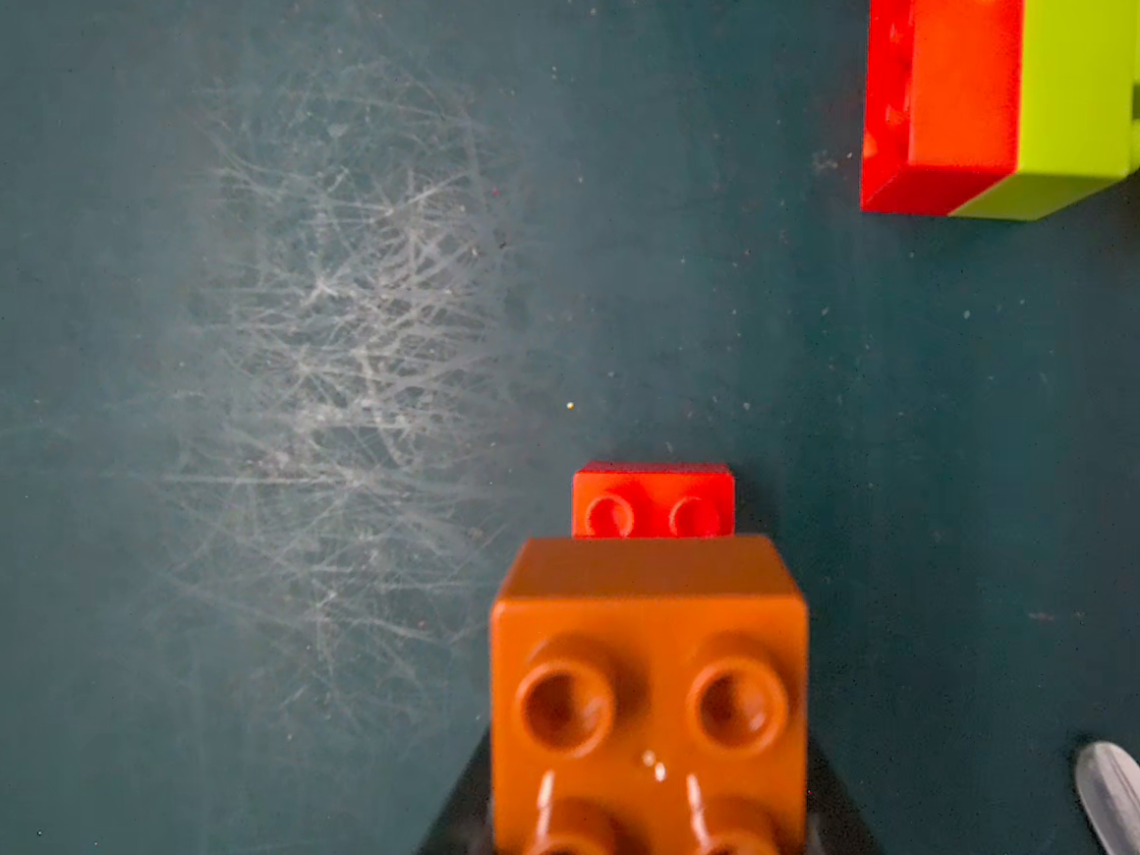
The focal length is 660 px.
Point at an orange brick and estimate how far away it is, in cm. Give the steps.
Pixel: (650, 639)
Endpoints: (492, 736), (806, 734)
Span in the image = √((806 − 492)² + (736 − 734)²) = 314 px
True span ≈ 3.2 cm
Distance = focal length × true span / span in the image = 660 × 3.2 / 314 = 6.7 cm
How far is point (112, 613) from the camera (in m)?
0.15
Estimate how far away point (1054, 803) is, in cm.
14.4
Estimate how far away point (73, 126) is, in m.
0.15
